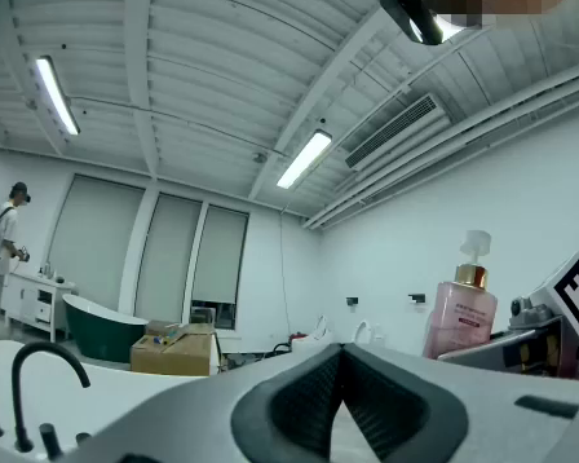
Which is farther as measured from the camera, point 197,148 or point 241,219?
point 241,219

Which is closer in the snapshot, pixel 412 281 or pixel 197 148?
pixel 412 281

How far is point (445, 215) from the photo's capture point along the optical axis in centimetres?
184.3

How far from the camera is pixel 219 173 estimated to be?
346.3 cm

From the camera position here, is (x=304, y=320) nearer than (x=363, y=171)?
No

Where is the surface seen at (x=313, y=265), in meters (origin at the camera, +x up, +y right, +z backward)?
(-0.735, 0.500, -4.125)

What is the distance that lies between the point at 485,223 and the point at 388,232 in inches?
53.96

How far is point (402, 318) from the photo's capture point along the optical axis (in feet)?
6.675

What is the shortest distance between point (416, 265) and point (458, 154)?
1.513 metres

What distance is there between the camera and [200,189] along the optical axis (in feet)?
12.430

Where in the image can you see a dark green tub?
(109,326)

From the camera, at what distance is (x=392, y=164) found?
2216 millimetres

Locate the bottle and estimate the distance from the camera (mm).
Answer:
(460, 301), 137 mm

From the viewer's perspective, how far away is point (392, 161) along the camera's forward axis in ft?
7.494

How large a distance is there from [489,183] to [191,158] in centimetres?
411.3

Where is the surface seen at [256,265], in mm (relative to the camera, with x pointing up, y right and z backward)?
(-644, -637, -3745)

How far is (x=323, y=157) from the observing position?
8.612 ft

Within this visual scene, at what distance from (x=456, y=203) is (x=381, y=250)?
49.41 inches

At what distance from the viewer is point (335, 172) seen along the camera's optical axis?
303.5 centimetres
